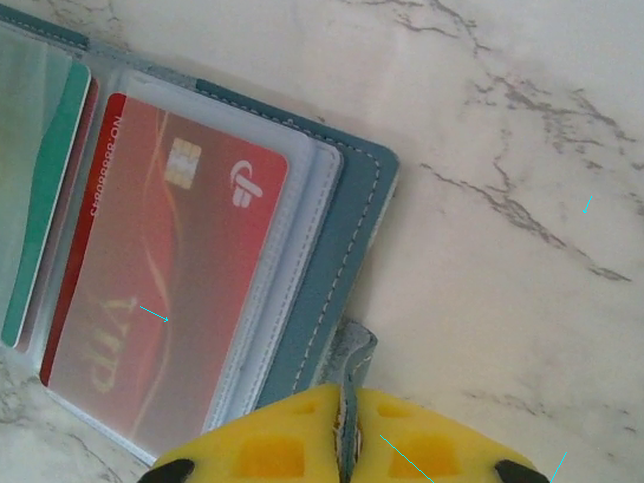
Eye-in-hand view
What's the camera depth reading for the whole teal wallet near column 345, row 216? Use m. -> approximately 0.102 m
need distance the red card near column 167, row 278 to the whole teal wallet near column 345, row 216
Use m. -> approximately 0.048 m
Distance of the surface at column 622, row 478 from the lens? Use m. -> approximately 0.091 m
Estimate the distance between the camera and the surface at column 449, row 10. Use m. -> approximately 0.099 m
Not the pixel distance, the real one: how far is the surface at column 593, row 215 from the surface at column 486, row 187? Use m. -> approximately 0.022 m
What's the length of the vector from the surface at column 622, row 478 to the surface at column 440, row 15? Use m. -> approximately 0.104 m
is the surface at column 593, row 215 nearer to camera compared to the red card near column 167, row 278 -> yes
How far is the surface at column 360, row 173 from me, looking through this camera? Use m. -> approximately 0.100 m
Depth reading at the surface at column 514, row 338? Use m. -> approximately 0.098 m
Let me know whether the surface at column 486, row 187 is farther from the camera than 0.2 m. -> no
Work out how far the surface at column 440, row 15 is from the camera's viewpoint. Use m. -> approximately 0.099 m
